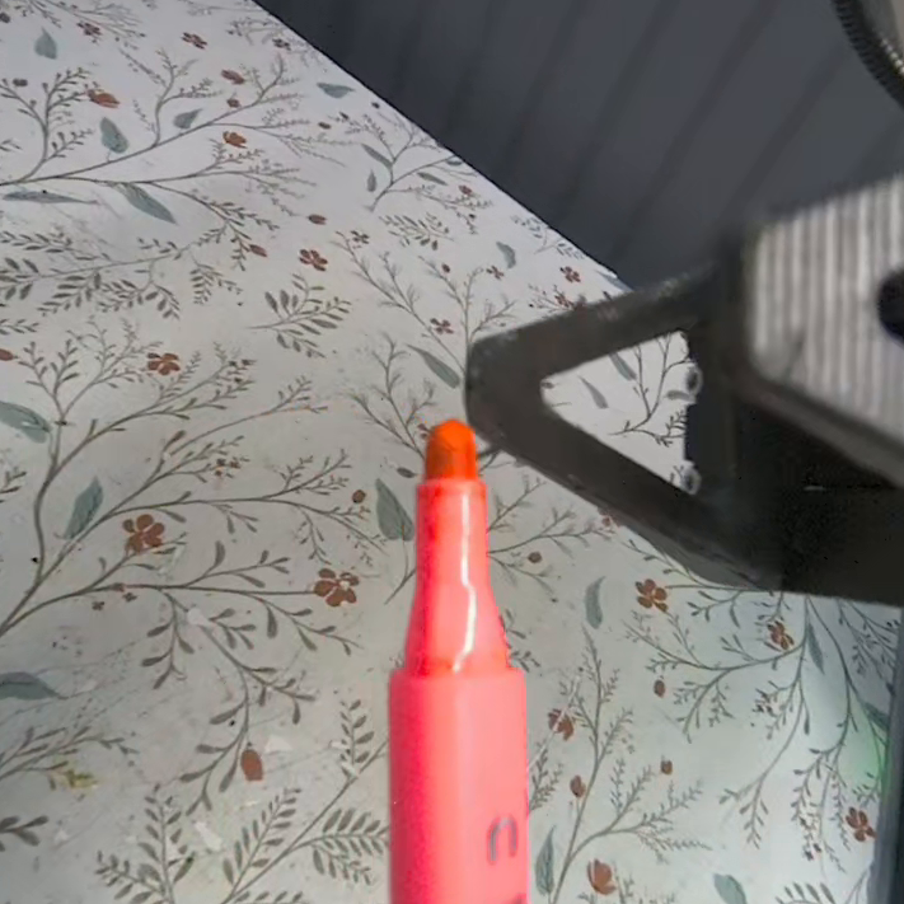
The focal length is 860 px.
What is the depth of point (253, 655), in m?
0.309
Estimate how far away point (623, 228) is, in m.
0.664
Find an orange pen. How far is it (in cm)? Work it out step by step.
Location: (459, 740)
Opposite edges: (390, 839), (527, 839)
Apparent size = 527 - 390 = 137 px
Physical size ~ 1.4 cm
Distance = focal length * physical size / apparent size = 860 * 1.4 / 137 = 8.8 cm
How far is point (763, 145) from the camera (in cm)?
58.9
